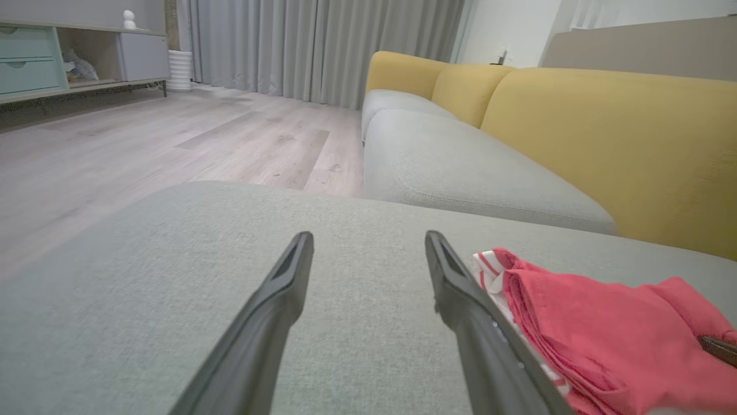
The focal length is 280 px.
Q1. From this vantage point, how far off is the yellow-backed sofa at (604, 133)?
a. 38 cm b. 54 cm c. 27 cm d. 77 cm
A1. d.

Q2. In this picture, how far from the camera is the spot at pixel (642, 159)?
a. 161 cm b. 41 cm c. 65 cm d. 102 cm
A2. c.

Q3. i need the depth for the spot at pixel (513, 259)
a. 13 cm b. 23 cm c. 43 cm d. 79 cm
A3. b.

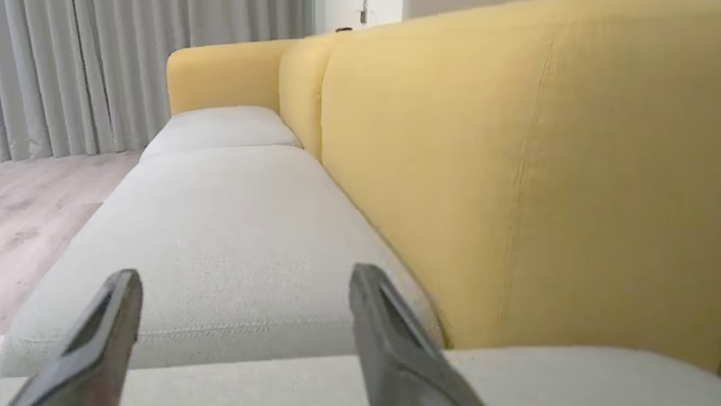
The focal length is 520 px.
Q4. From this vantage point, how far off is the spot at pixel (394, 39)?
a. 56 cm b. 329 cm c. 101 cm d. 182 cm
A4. c.

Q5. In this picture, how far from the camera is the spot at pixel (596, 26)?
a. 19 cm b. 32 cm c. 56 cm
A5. c.

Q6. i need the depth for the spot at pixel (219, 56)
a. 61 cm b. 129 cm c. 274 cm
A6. c.

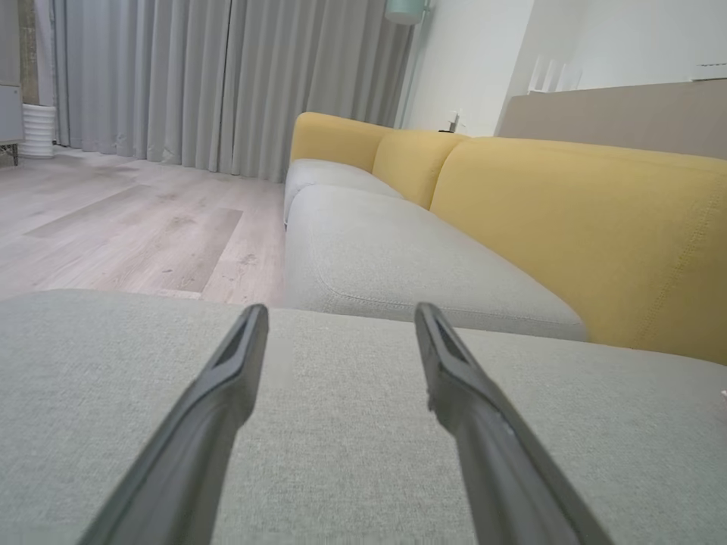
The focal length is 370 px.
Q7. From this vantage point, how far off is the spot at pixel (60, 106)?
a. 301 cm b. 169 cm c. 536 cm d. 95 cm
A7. a.

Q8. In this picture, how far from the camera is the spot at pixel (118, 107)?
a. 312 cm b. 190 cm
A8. a.

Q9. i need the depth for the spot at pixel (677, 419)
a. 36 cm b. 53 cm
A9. a.

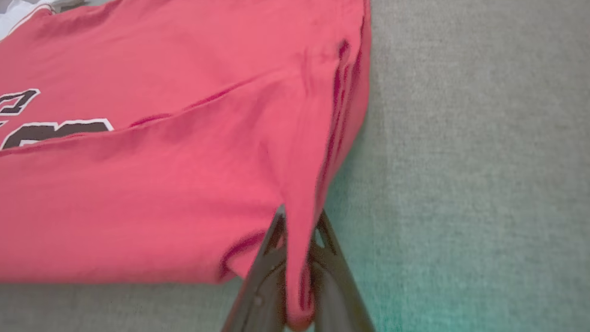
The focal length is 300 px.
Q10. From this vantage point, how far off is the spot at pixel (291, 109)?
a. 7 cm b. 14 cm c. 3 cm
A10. b.

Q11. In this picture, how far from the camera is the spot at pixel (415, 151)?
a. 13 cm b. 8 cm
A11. a.

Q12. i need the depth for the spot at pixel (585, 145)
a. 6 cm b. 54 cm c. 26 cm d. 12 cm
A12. d.

